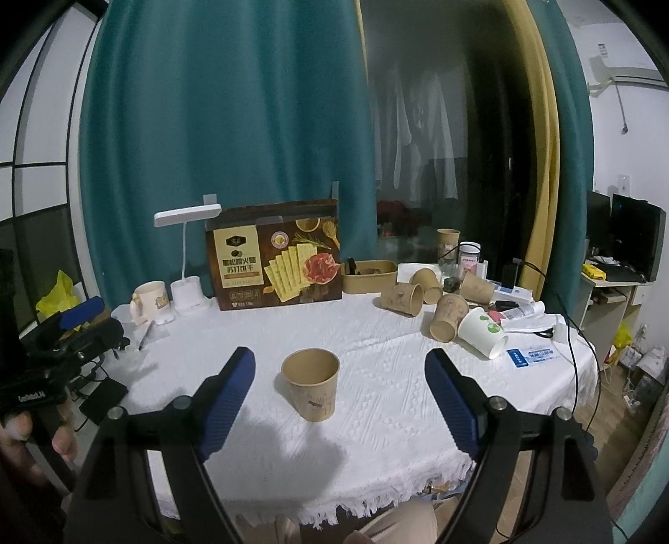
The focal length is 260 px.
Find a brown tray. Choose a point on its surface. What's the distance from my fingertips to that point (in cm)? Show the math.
Where the fingertips would meet: pixel (340, 350), depth ≈ 12.9 cm
Brown tray: pixel (356, 284), depth ≈ 69.7 cm
Forward = object depth − fingertip depth = 69.7 − 12.9 = 56.8 cm
Right of the fingertips ≈ 4.7 cm
Down from the fingertips ≈ -2.5 cm
Total distance = √(forward² + right² + down²) = √(56.8² + 4.7² + (-2.5)²) = 57.0 cm
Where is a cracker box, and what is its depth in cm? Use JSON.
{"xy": [275, 254], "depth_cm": 61.0}
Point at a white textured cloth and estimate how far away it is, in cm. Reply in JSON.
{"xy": [386, 440], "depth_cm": 28.0}
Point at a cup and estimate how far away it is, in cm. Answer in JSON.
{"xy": [310, 370], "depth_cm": 34.2}
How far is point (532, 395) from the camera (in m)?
0.295
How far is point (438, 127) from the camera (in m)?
1.267
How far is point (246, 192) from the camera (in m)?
0.653
